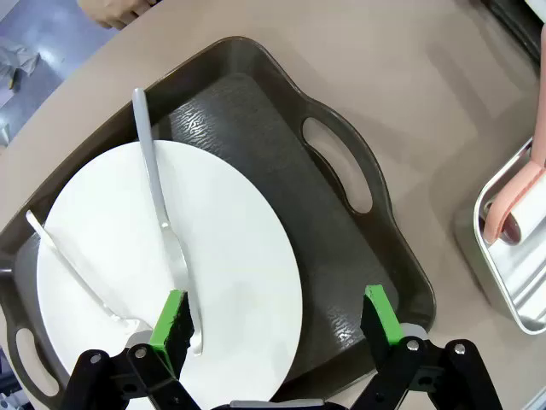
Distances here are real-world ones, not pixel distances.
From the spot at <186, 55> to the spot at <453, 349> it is 31 centimeters.
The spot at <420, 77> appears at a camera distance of 24 centimeters.
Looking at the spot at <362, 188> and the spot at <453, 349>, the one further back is the spot at <362, 188>.
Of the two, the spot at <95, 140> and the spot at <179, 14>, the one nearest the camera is the spot at <95, 140>.
